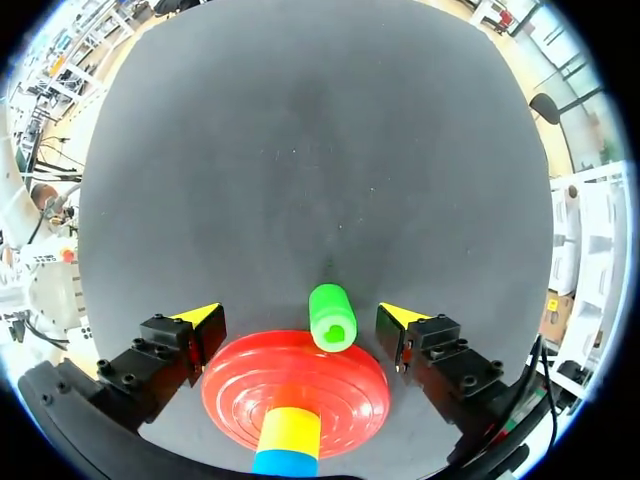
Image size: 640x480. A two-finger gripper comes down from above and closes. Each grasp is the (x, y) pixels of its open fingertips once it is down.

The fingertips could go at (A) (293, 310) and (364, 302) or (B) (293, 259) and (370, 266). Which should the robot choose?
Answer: A

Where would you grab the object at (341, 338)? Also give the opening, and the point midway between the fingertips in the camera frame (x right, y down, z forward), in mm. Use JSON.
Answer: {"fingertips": [[293, 311], [364, 308]], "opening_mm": 44, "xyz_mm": [14, 48, 124]}

